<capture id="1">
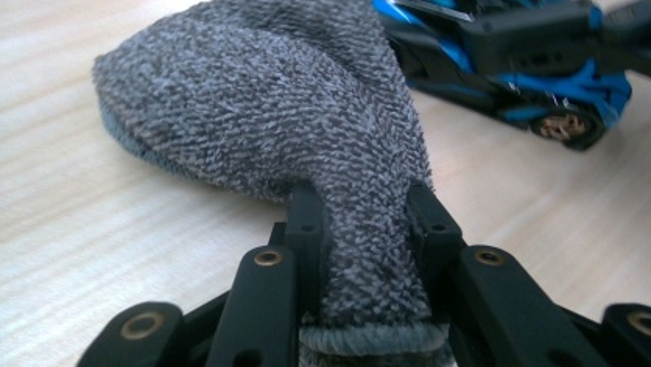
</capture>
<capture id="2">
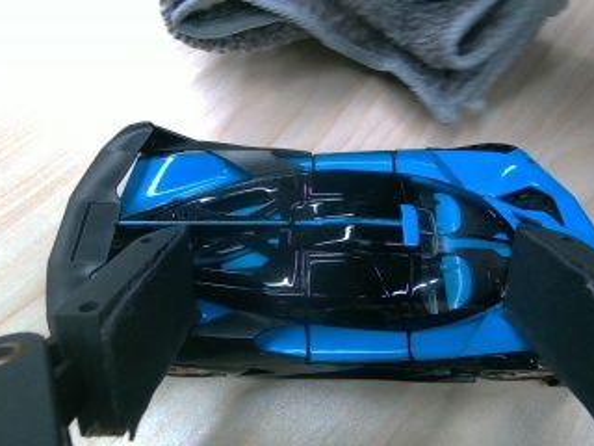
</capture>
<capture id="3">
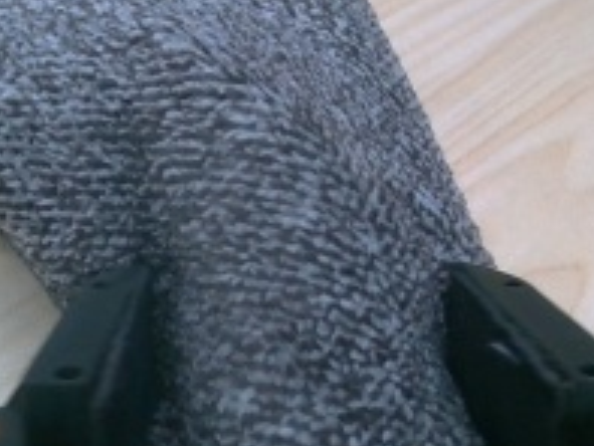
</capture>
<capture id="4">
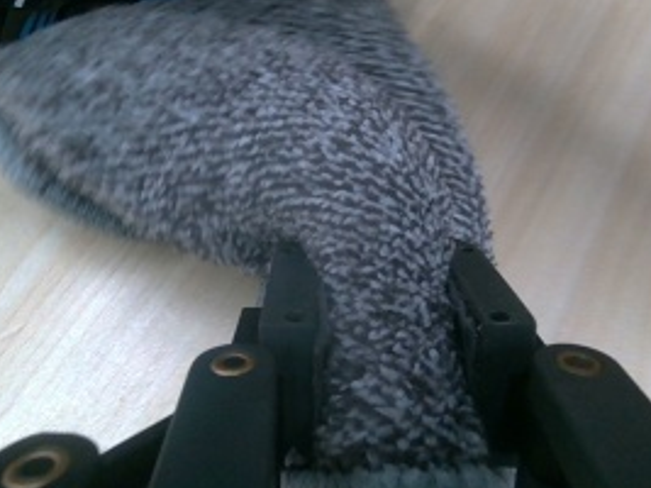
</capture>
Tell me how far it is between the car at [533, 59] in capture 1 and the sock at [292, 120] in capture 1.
9.7 centimeters
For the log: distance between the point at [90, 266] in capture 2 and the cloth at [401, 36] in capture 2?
12.7 centimeters
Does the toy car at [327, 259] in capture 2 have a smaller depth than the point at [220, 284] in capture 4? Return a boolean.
true
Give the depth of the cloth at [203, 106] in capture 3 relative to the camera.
8.9 centimeters
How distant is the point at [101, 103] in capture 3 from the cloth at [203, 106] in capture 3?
1.5 centimeters
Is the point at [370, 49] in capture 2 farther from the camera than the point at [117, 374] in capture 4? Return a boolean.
true
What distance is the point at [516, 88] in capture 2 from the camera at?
17.0 centimeters
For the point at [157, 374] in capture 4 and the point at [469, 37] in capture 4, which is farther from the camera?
the point at [469, 37] in capture 4
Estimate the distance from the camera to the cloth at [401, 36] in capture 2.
14.5 centimeters
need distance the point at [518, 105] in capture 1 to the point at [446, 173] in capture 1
4.4 centimeters
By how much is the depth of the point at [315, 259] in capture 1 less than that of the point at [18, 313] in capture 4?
5.4 centimeters
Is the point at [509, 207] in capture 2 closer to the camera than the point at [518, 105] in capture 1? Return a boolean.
true
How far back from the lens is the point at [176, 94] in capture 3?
9.1 centimeters
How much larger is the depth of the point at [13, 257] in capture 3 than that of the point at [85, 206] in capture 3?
3.8 centimeters
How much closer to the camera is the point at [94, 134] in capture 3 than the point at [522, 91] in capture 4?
7.9 centimeters
